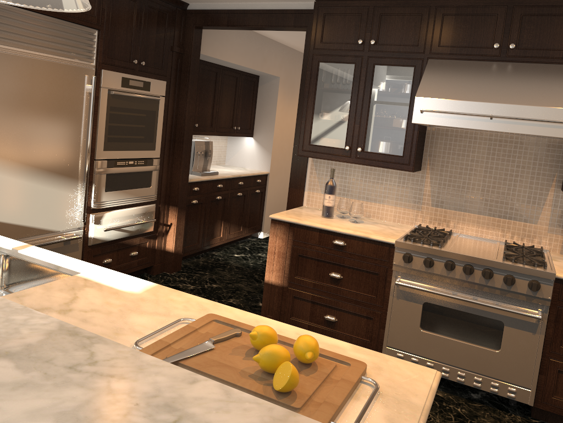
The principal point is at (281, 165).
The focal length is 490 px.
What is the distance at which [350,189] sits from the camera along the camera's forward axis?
393 centimetres

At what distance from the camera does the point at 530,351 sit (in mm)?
2835

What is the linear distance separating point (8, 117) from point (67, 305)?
2000 millimetres

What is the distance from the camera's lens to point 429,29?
3334 mm

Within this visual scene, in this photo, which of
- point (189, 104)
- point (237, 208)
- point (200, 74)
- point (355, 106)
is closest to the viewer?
point (355, 106)

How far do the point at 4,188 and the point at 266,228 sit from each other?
3871 millimetres

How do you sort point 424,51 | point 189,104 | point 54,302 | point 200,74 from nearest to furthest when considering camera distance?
point 54,302
point 424,51
point 189,104
point 200,74

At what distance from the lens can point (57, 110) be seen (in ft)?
11.3

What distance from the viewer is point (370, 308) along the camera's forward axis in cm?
326

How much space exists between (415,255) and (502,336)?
26.6 inches

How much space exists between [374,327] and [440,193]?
1.10 m

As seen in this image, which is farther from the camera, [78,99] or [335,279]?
[78,99]

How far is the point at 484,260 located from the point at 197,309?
1908 millimetres

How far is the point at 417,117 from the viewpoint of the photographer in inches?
122

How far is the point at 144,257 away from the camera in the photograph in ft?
14.8

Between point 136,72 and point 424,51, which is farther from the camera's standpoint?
point 136,72

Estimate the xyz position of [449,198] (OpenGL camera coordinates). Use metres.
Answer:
(1.24, -0.24, -3.60)

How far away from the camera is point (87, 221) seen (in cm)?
384

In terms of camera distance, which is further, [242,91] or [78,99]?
[242,91]

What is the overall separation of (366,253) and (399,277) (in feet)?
0.87

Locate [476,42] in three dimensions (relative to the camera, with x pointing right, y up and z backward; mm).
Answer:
(1294, 812, -3213)

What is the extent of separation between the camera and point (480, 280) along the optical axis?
9.54ft

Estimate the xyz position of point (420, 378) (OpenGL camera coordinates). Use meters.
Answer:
(0.40, -0.61, -1.38)
